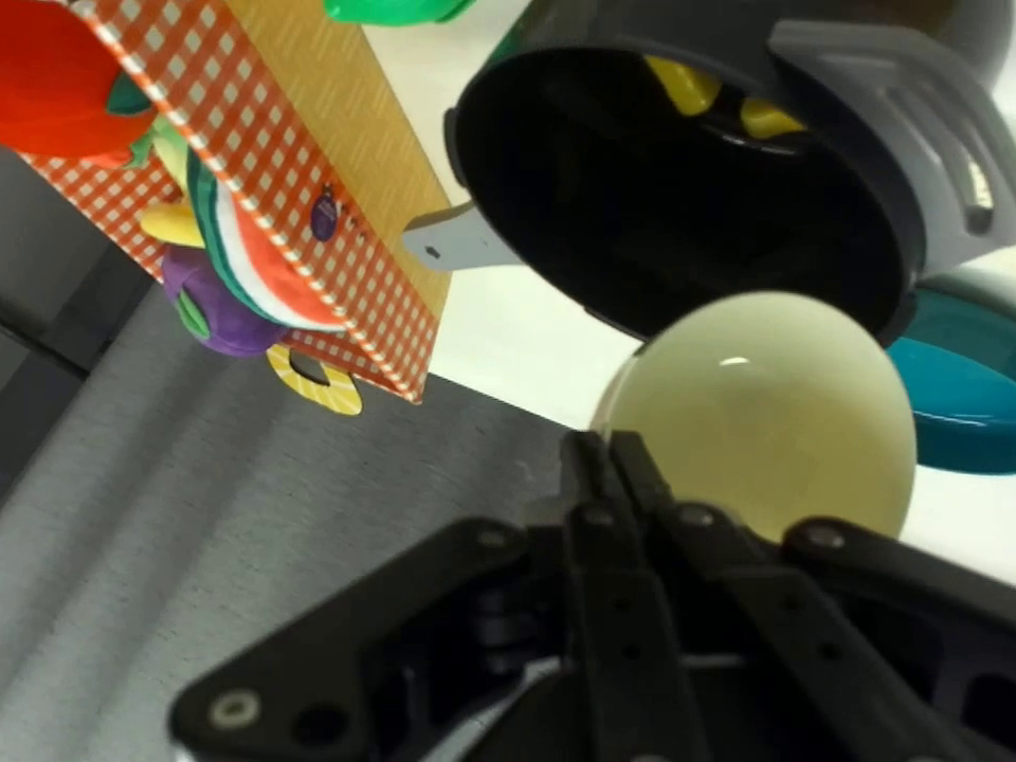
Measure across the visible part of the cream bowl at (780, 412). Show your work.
Physical size ≈ 6.9 cm
Edge pixels: (638, 352), (913, 473)
Size in the image = √((913 − 638)² + (473 − 352)²) = 300 px
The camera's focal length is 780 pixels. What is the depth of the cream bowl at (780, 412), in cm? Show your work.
Depth = focal length × physical size ÷ size in the image = 780 × 6.9 ÷ 300 = 17.9 cm
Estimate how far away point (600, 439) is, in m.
0.161
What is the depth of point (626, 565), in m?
0.109
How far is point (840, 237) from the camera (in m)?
0.207
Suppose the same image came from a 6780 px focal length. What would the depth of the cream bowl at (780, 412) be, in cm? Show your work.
Depth = focal length × physical size ÷ size in the image = 6780 × 6.9 ÷ 300 = 155.9 cm
